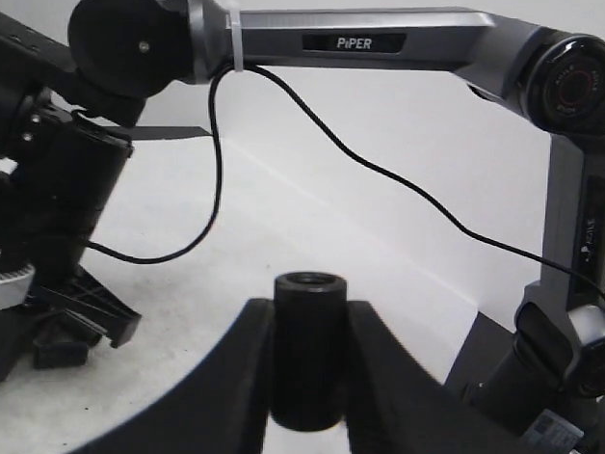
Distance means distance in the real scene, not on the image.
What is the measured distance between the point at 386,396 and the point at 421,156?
710mm

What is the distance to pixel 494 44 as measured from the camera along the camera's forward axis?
0.322m

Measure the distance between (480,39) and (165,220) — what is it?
1.406 ft

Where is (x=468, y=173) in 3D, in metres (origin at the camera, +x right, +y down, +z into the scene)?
(0.253, -0.081, 0.723)

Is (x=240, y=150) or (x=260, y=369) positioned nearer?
(x=260, y=369)

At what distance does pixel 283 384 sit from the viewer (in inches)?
4.22

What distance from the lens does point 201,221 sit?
2.122ft

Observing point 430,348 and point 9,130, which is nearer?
point 9,130

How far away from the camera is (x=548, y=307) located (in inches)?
17.38

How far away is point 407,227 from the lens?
0.801 meters

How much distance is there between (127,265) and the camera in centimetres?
50.1

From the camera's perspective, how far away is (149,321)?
44.6 cm

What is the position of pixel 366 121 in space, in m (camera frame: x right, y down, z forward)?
(0.105, -0.173, 0.776)

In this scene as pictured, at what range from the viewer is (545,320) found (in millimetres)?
447

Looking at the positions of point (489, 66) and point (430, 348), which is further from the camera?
point (430, 348)

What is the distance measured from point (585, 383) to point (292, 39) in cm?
38.0

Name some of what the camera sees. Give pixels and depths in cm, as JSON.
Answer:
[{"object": "black sleeve", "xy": [310, 381], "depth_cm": 10.6}]

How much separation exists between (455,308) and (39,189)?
62.2 centimetres
